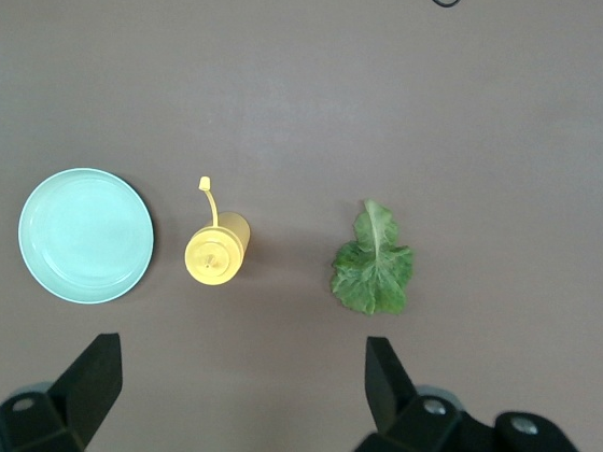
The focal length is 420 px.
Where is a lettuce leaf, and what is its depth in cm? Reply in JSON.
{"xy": [374, 263], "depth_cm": 59.3}
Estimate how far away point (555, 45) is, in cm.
58.7
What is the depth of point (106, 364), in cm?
13.7
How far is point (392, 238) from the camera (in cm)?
60.1
